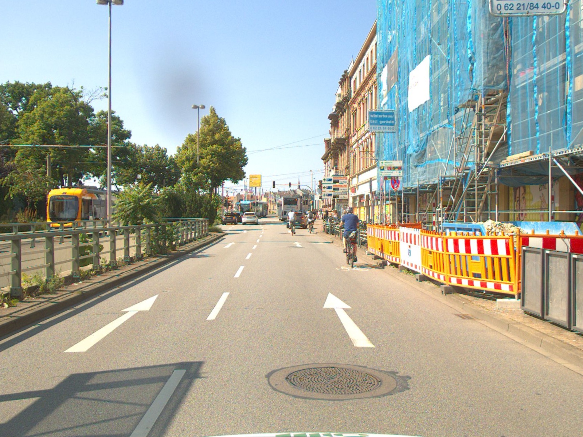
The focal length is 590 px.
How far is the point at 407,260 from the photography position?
15.2 meters

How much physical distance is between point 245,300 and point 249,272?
5.18 metres

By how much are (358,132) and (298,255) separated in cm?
3721

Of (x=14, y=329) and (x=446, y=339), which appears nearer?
(x=446, y=339)

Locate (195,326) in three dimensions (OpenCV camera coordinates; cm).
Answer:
(-136, 145, 829)

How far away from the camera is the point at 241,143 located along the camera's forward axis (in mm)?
71289

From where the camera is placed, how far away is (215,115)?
72.5 m

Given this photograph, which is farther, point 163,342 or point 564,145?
point 564,145

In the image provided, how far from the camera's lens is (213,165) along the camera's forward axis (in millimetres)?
69464

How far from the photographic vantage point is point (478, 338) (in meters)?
7.62

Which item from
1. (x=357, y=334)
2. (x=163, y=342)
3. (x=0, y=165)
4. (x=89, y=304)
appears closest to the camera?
(x=163, y=342)

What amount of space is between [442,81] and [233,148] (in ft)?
167

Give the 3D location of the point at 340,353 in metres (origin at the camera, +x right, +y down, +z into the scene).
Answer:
(0.55, 1.44, 6.63)

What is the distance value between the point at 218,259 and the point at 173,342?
1376cm

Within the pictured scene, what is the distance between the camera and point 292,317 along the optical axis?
354 inches

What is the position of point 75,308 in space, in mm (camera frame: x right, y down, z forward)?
(-3762, 1497, 10230)

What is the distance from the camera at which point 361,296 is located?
37.9 feet

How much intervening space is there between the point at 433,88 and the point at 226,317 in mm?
17167

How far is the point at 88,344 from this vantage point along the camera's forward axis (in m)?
7.21

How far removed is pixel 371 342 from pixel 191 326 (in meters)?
2.62

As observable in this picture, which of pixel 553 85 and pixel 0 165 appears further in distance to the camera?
pixel 0 165

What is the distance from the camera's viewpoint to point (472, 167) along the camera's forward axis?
52.4 ft

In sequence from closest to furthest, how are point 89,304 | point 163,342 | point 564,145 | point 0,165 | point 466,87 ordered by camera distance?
1. point 163,342
2. point 89,304
3. point 564,145
4. point 466,87
5. point 0,165
